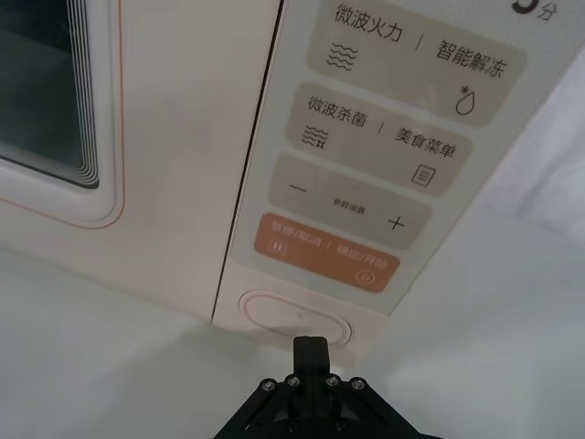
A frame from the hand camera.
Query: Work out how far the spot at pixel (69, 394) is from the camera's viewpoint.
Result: 16.3cm
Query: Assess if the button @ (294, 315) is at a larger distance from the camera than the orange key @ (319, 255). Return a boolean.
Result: true
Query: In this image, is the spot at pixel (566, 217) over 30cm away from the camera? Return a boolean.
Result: true
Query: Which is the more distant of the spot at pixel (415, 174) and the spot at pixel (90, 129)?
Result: the spot at pixel (90, 129)
